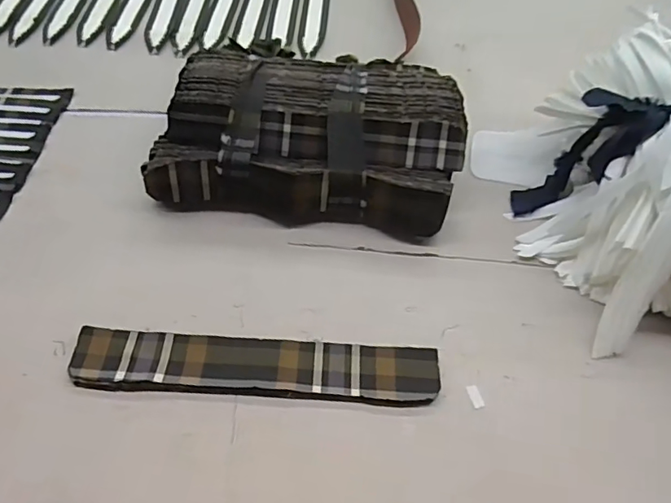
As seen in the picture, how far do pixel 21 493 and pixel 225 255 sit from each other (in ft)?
0.734

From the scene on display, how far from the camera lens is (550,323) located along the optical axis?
1.422ft

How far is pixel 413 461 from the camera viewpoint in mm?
355

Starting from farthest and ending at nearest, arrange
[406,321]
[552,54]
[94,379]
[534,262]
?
1. [552,54]
2. [534,262]
3. [406,321]
4. [94,379]

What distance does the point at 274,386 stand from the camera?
378mm

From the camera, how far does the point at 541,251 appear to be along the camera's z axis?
1.563 ft

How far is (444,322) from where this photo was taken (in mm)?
428

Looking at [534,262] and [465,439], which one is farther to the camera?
[534,262]

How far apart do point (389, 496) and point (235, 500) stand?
9.7cm

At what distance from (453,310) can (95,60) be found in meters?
0.502

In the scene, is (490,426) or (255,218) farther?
(255,218)

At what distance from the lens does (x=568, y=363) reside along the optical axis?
0.409 m

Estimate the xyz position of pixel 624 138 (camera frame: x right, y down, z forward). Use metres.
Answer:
(0.234, -0.091, 0.441)

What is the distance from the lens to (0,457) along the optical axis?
13.12 inches

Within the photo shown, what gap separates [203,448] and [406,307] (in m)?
0.188

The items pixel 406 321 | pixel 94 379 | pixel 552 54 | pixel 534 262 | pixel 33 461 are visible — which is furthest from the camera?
pixel 552 54

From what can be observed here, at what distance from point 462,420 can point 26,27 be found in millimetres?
682

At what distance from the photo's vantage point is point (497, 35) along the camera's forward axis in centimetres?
69.3

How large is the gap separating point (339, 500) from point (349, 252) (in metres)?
0.207

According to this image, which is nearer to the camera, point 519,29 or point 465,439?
point 465,439

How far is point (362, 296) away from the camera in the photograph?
0.441 metres

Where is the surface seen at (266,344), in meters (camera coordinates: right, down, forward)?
(-0.052, 0.070, 0.399)

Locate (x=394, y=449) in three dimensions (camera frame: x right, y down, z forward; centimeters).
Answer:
(3.9, 13.2, 35.9)
